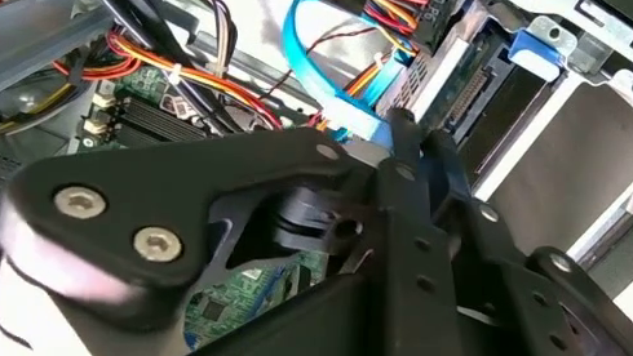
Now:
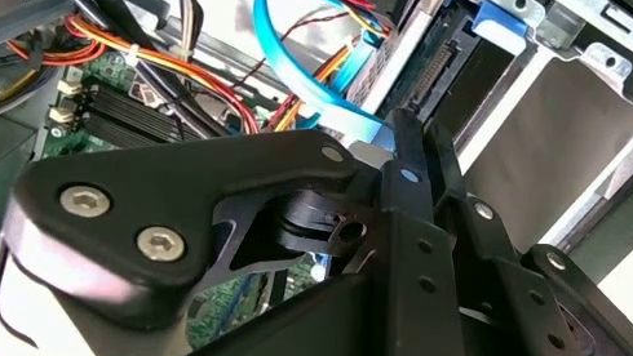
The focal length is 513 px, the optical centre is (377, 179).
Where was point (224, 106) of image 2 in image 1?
[251, 117]
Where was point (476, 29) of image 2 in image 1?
[512, 57]
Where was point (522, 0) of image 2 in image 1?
[556, 31]
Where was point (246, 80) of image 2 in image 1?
[272, 92]
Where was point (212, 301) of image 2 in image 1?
[234, 304]
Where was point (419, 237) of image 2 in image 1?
on the gripper
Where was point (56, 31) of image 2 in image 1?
[91, 46]
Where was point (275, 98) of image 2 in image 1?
[300, 109]
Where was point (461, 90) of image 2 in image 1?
[495, 112]
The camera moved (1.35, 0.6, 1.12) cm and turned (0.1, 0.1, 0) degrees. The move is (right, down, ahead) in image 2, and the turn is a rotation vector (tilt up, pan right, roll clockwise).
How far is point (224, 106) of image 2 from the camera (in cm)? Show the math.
Match in image 1: (251, 117)
Lens distortion: small
Without the rotation = (251, 117) rotated by (-0.1, -0.1, 0) degrees = (250, 118)
Disparity in x = 250 − 224 = 26 px
Pixels from centre = 250 − 377 = -127 px
Depth = (focal length × move right − pixels from centre × move ahead) / disparity = (513 × 1.35 − (-127) × 1.12) / 26 = (692.55 − (-142.24)) / 26 = 834.79 / 26 = 32.1 cm
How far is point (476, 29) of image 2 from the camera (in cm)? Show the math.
Match in image 1: (512, 57)
Lens distortion: small
Without the rotation = (512, 57) rotated by (-0.1, -0.1, 0) degrees = (511, 58)
Disparity in x = 511 − 476 = 35 px
Pixels from centre = 511 − 377 = 134 px
Depth = (focal length × move right − pixels from centre × move ahead) / disparity = (513 × 1.35 − 134 × 1.12) / 35 = (692.55 − 150.08) / 35 = 542.47 / 35 = 15.5 cm
